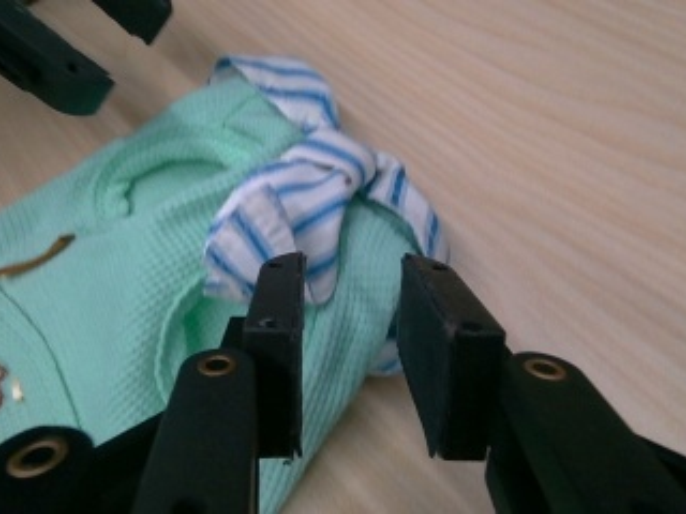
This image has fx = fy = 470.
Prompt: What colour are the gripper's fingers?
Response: The gripper's fingers are black.

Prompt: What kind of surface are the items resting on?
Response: The items are resting on a light surface with a wood-grain pattern.

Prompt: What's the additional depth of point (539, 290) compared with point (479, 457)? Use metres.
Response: 0.09

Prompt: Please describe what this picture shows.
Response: The picture shows a mint-green textured fabric item with a knotted blue-and-white striped piece of cloth lying on a pale wood-grain surface, with dark gripper parts in the foreground.

